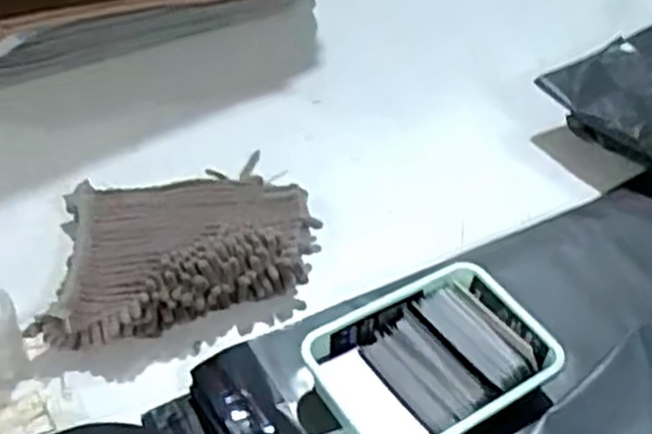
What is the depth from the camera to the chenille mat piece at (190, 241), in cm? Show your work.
Edges: (25, 330), (307, 281)
True size across the view: about 25.4 cm
Size in pixels = sqrt((307 - 25)^2 + (330 - 281)^2) = 286 px
Focal length: about 790 px
Depth = focal length * true size / size in pixels = 790 * 25.4 / 286 = 70.2 cm
